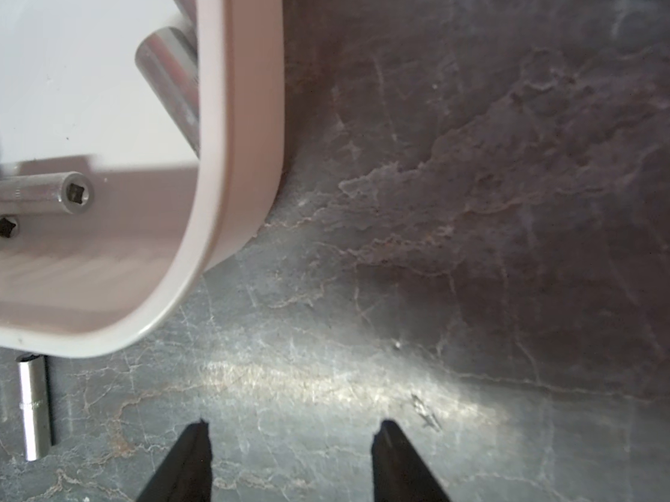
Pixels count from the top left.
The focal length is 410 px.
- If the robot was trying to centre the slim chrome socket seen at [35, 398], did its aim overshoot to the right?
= yes
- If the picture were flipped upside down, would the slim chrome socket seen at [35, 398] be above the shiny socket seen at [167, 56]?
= yes
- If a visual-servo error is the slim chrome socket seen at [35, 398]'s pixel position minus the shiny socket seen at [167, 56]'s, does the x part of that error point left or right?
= left
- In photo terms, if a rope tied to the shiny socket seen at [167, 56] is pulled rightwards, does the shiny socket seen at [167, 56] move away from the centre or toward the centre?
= toward the centre
